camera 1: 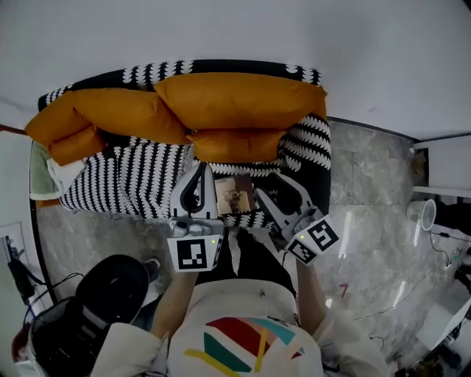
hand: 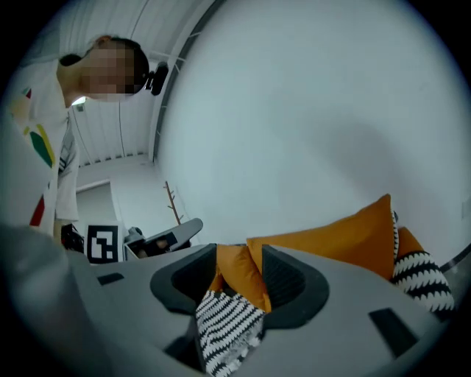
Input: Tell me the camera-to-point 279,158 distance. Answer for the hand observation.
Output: ~47.5 cm.
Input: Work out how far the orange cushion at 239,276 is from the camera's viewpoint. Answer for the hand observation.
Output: ~42.4 cm.
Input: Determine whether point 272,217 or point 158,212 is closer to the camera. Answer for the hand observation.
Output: Point 272,217.
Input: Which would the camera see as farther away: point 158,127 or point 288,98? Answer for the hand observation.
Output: Point 158,127.
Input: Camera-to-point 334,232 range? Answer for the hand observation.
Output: ~26.8 cm.
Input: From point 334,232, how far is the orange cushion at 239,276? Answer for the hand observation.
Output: ~42.1 cm.
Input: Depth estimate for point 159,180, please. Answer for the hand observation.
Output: ~208.5 cm.
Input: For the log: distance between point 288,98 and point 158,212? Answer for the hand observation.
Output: ~239.3 cm.
